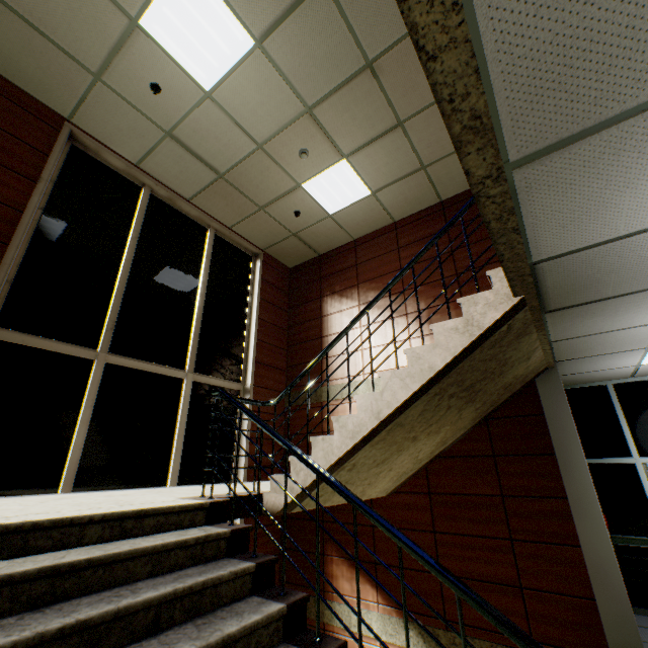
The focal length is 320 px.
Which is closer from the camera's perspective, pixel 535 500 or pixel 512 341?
pixel 512 341

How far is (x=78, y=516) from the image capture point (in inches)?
77.3

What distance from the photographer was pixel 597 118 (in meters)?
1.32

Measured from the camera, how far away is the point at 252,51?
13.4 feet

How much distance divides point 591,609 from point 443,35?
5.48 metres

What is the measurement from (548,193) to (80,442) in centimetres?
538

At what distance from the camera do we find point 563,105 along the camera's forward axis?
1.27 m

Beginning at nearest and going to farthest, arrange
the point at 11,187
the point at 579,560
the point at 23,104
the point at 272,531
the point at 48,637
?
the point at 48,637 → the point at 579,560 → the point at 11,187 → the point at 23,104 → the point at 272,531

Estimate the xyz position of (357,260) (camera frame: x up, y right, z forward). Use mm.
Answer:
(1420, 761, 7270)

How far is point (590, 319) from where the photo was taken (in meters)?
3.18

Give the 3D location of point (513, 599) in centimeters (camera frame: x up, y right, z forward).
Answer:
(-340, 234, 399)

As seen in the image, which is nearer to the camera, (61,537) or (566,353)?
(61,537)

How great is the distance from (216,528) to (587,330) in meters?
4.06

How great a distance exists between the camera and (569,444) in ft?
13.5

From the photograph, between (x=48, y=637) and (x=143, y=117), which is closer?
(x=48, y=637)

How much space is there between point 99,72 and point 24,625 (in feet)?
18.7

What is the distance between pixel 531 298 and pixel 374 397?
1.53 meters

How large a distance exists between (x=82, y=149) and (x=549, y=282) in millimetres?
6571

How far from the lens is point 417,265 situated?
632 cm

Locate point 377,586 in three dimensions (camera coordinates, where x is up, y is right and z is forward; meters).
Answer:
(-4.00, 0.81, 4.94)

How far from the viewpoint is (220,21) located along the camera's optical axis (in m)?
3.80

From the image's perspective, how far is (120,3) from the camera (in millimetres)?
3639

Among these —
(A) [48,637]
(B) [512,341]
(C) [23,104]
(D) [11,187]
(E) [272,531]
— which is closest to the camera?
(A) [48,637]
